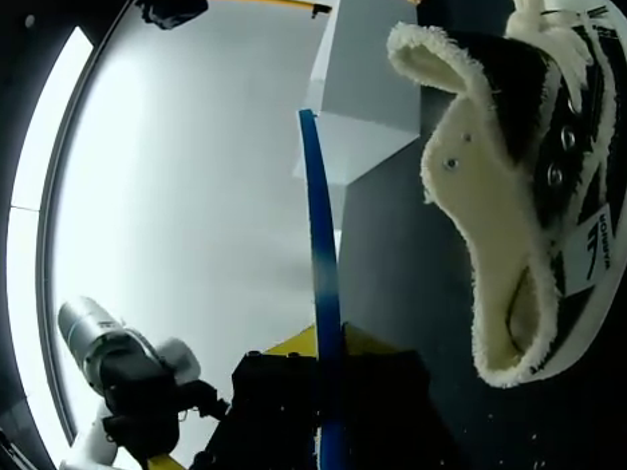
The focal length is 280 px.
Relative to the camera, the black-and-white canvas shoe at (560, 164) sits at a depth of 2.7 inches.
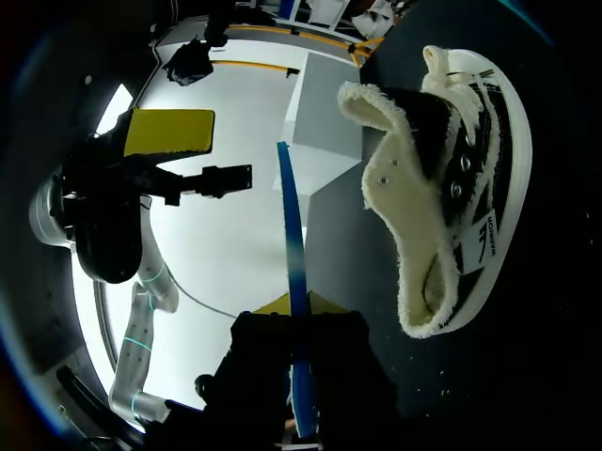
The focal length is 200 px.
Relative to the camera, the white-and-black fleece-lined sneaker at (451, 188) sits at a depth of 3.0 inches.
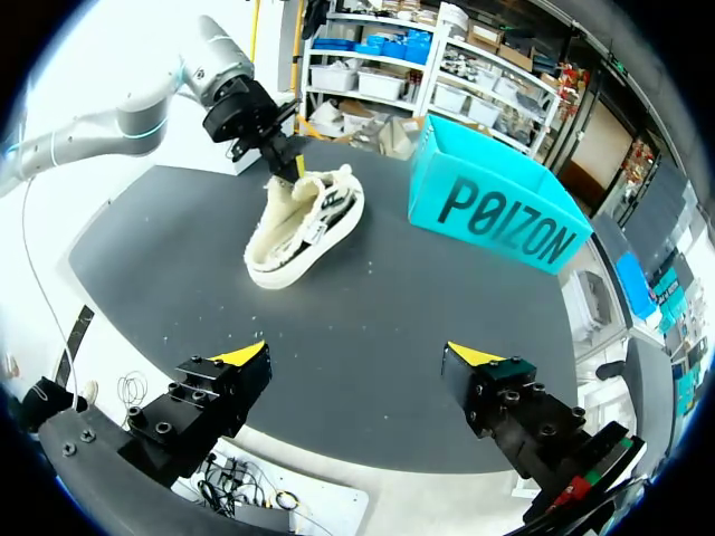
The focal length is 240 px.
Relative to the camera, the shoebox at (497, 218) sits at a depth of 14.6 inches.
